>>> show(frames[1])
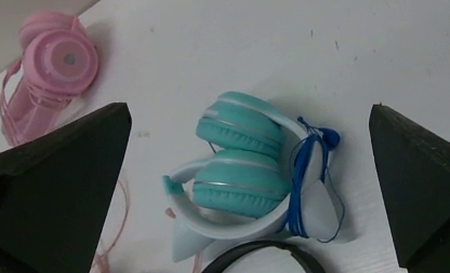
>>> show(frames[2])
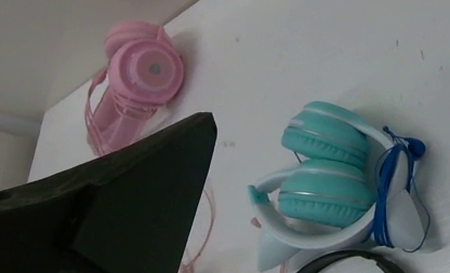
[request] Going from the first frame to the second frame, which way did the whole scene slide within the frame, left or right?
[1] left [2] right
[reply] [2]
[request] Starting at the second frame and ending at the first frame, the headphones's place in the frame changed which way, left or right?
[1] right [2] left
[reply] [2]
